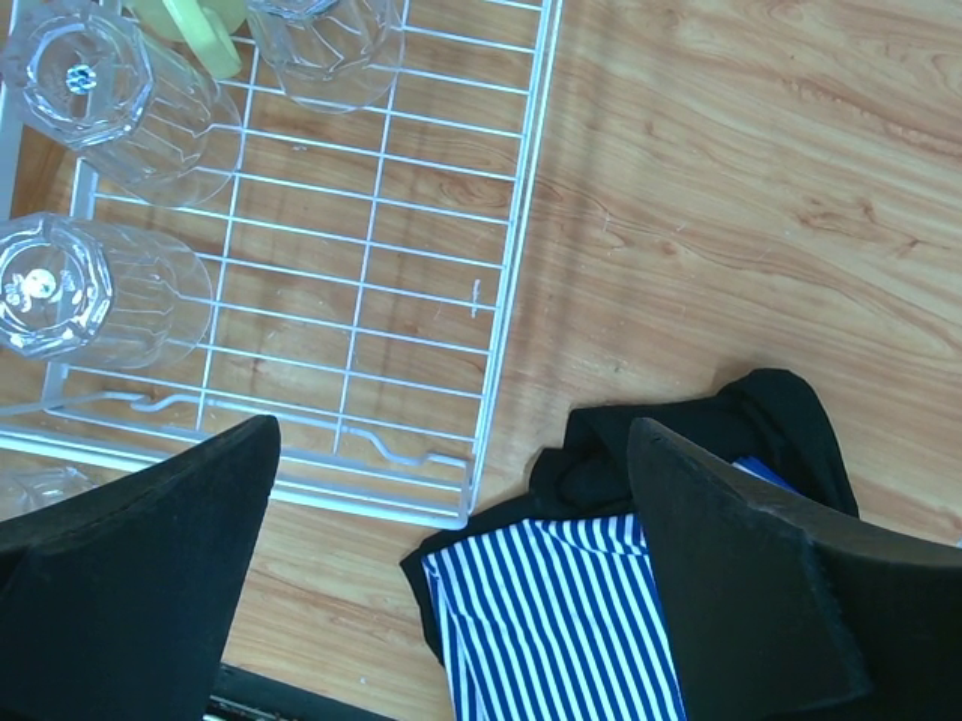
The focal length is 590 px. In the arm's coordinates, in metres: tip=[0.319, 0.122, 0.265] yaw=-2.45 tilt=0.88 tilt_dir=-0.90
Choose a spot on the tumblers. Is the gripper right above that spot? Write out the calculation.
Tumblers: at (75, 295)
Where the gripper would land: (459, 391)
Gap right in the image ≈ -0.174 m
Gap up in the image ≈ 0.050 m
Image right, in the arm's axes = (cos(yaw), sin(yaw)) = (cos(-2.45), sin(-2.45)) = (-0.770, -0.638)
Image up, in the arm's axes = (-sin(yaw), cos(yaw)) = (0.638, -0.770)
Move = gap right × image right + gap up × image up = -0.174 × (-0.770, -0.638) + 0.050 × (0.638, -0.770) = (0.166, 0.073) m
New position = tip + move = (0.319, 0.122) + (0.166, 0.073) = (0.485, 0.195) m
Distance to move = √(0.166² + 0.073²) = 0.181 m
Lined up (within 0.02 m)? 0.181 ≥ 0.02, so no
